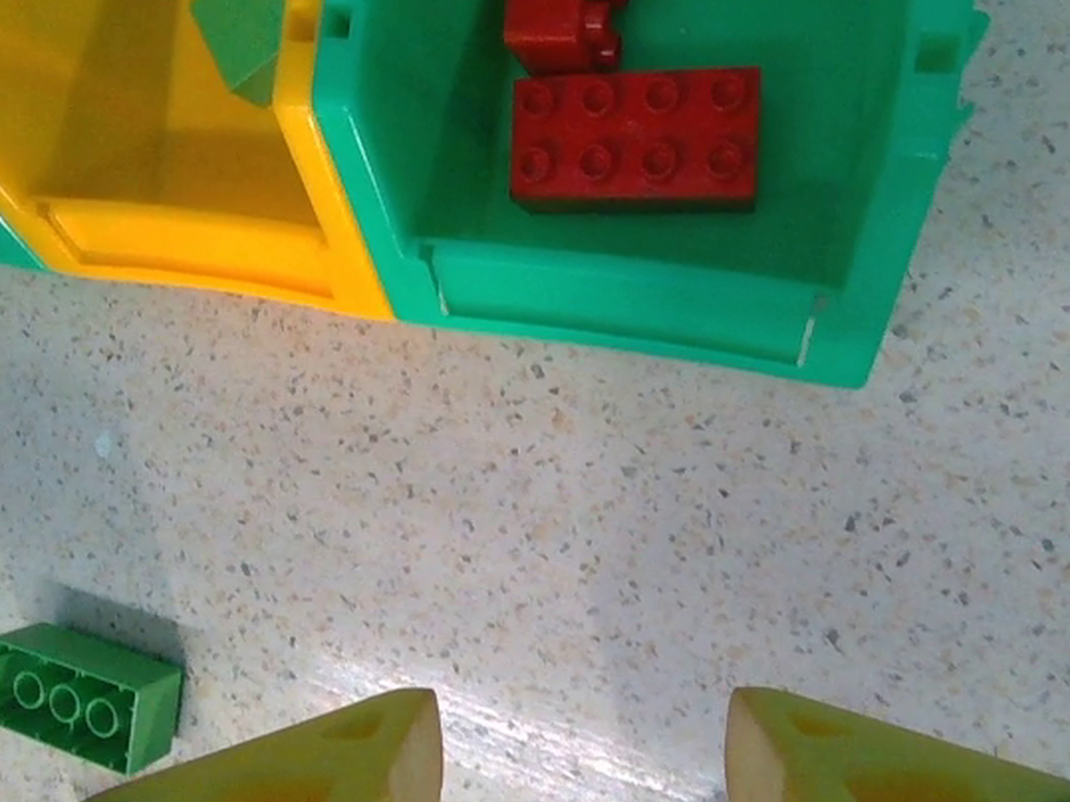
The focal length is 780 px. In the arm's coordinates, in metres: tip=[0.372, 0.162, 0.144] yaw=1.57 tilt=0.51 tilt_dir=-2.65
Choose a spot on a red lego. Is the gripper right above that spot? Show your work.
Red lego: pixel (650, 141)
Going straight down, the gripper lands at: (700, 553)
Error right in the picture ≈ -0.009 m
Error up in the picture ≈ 0.108 m
Picture right, in the arm's axes = (cos(yaw), sin(yaw)) = (cos(1.57), sin(1.57)) = (0.001, 1.000)
Picture up, in the arm's axes = (-sin(yaw), cos(yaw)) = (-1.000, 0.001)
Move = error right * picture right + error up * picture up = -0.009 * (0.001, 1.000) + 0.108 * (-1.000, 0.001) = (-0.108, -0.009) m
New position = tip + move = (0.372, 0.162) + (-0.108, -0.009) = (0.264, 0.153) m
Distance to move = sqrt((-0.108)^2 + (-0.009)^2) = 0.108 m
Lined up (within 0.02 m)? 0.108 >= 0.02, so no
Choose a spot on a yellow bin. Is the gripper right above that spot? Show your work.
Yellow bin: pixel (84, 108)
Going straight down, the gripper lands at: (700, 553)
Error right in the picture ≈ -0.173 m
Error up in the picture ≈ 0.132 m
Picture right, in the arm's axes = (cos(yaw), sin(yaw)) = (cos(1.57), sin(1.57)) = (0.001, 1.000)
Picture up, in the arm's axes = (-sin(yaw), cos(yaw)) = (-1.000, 0.001)
Move = error right * picture right + error up * picture up = -0.173 * (0.001, 1.000) + 0.132 * (-1.000, 0.001) = (-0.132, -0.173) m
New position = tip + move = (0.372, 0.162) + (-0.132, -0.173) = (0.240, -0.011) m
Distance to move = sqrt((-0.132)^2 + (-0.173)^2) = 0.218 m
Lined up (within 0.02 m)? 0.218 >= 0.02, so no
